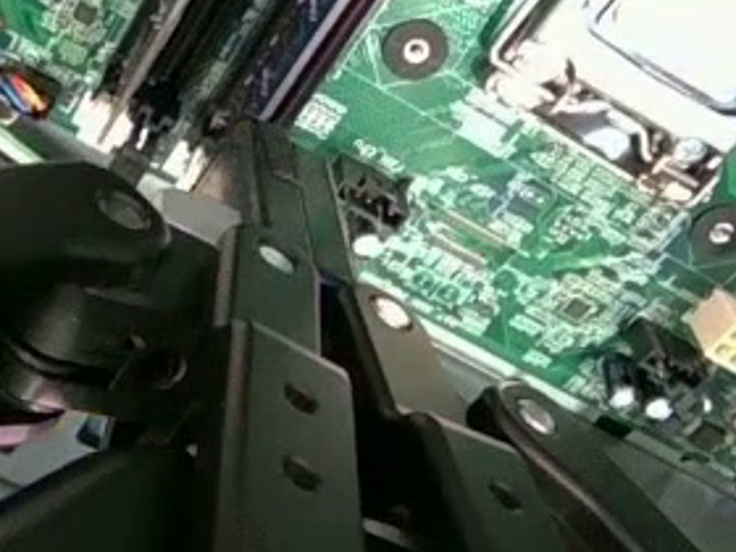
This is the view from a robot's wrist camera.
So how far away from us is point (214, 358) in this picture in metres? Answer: It's 0.099 m away.
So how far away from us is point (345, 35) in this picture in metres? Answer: It's 0.190 m away.
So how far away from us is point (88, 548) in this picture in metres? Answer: It's 0.075 m away.
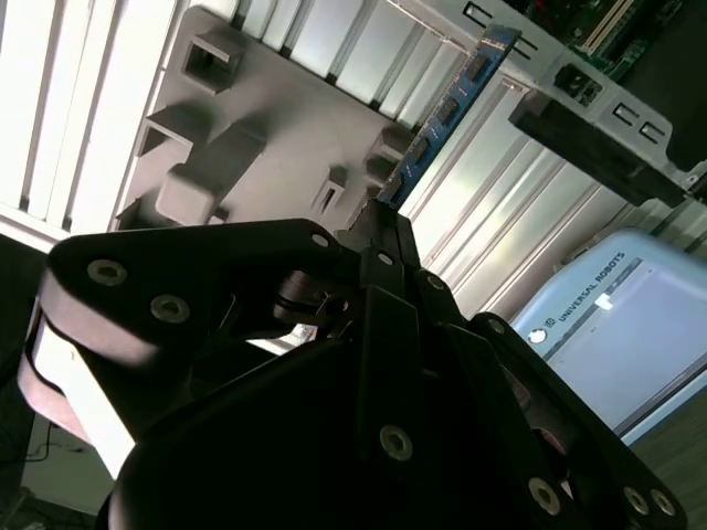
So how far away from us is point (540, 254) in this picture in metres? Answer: It's 0.409 m away.
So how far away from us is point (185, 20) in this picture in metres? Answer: It's 0.319 m away.
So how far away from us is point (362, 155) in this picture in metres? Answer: It's 0.363 m away.
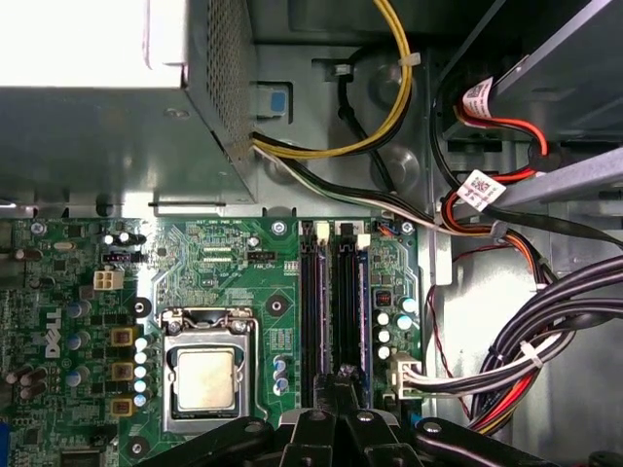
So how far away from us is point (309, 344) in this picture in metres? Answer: It's 0.209 m away.
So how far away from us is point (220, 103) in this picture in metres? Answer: It's 0.116 m away.
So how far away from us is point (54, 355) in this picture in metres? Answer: It's 0.208 m away.
